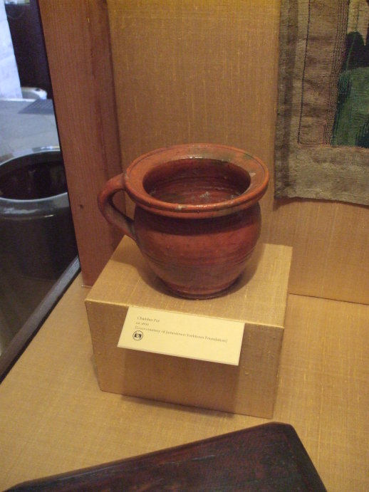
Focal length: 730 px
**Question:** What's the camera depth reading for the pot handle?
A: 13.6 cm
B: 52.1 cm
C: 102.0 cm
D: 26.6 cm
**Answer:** C

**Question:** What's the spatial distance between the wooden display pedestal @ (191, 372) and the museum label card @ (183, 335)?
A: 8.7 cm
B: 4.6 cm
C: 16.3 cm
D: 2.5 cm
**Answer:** A

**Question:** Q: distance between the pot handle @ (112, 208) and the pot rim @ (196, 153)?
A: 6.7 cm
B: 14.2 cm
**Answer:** B

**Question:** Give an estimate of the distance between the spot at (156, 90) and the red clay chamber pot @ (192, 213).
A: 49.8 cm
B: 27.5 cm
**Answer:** B

